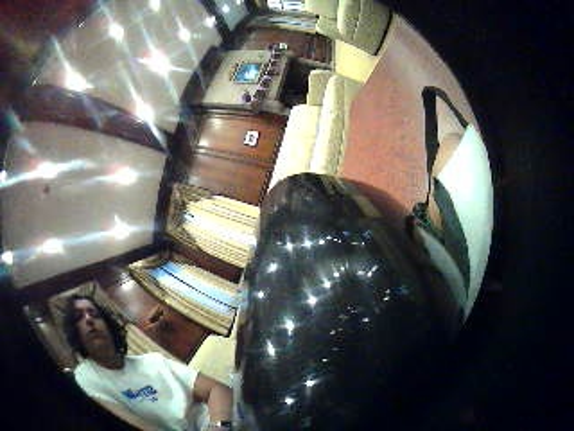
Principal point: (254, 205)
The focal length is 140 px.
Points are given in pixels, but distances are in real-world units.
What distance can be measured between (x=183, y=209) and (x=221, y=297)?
2573 millimetres

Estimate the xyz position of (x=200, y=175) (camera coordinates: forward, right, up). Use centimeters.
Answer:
(347.2, -142.5, 82.0)

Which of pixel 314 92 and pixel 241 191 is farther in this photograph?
pixel 241 191

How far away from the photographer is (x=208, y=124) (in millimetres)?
3264

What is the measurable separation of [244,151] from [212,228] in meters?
2.129

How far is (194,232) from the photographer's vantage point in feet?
12.001

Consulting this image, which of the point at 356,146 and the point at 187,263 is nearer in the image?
the point at 356,146

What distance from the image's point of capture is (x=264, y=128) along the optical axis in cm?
301.4

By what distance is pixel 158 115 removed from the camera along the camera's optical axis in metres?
2.658

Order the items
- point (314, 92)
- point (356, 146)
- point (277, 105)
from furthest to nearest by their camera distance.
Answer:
1. point (277, 105)
2. point (314, 92)
3. point (356, 146)

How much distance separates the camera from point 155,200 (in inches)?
139.42

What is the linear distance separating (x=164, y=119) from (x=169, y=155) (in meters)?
1.061

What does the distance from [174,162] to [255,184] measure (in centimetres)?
247.0

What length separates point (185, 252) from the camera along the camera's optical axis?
12.519 ft

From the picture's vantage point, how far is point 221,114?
3155mm

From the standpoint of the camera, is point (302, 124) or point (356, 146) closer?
point (356, 146)

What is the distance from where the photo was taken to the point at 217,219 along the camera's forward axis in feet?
11.452

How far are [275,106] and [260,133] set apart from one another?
73.3cm

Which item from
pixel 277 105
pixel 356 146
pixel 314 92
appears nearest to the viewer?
pixel 356 146

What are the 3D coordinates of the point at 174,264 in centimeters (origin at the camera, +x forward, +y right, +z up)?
(344.7, -227.4, -169.8)

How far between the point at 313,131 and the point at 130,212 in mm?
4229

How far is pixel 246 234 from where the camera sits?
11.137 feet

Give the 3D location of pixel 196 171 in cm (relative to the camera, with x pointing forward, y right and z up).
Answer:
(347.8, -153.7, 92.6)
